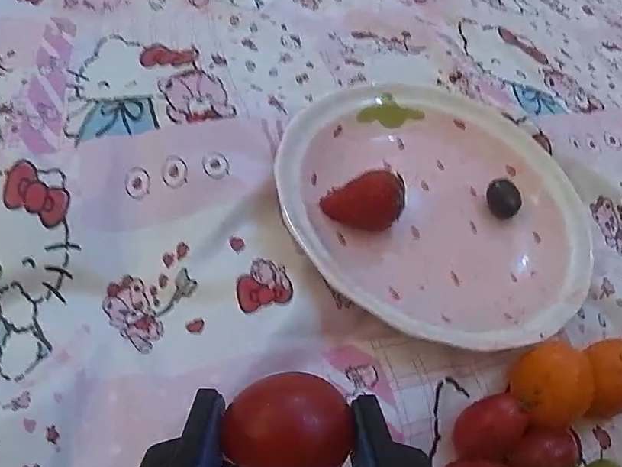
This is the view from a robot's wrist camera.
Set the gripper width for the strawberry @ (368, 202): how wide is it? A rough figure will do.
42 mm.
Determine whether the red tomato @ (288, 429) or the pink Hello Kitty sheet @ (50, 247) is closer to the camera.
The red tomato.
